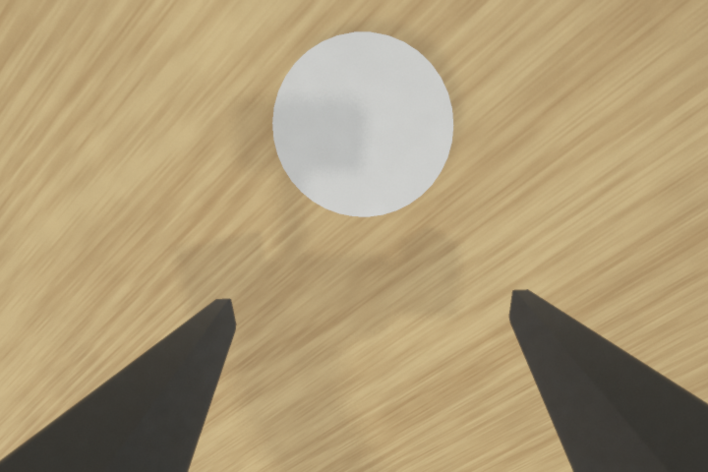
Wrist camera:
Question: Need to align with the coaster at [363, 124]: what's my horizontal and vertical correction?
Answer: left: 0.1 inches, up: 1.6 inches

Question: How far must I push the gripper forward so the fingertips line up with the coaster?
Answer: about 4.1 inches

Question: Does the hand's line of travel pass the surface at [285, 152] at a distance of 1 inch or less?
Answer: no

Question: How far must I push the gripper forward so the fingertips line up with the surface at [1, 150]?
Answer: about 4.7 inches

Question: how much sideways and how much vertical for the gripper to target the surface at [685, 81]
Answer: right: 6.0 inches, up: 2.4 inches

Question: Work out how much the end effector should move sideways and vertically to point at the surface at [1, 150].
Answer: left: 8.2 inches, up: 0.9 inches

Question: Along the tool's pointing axis, how far past the tip is the surface at [685, 81]?
Answer: about 3.9 inches

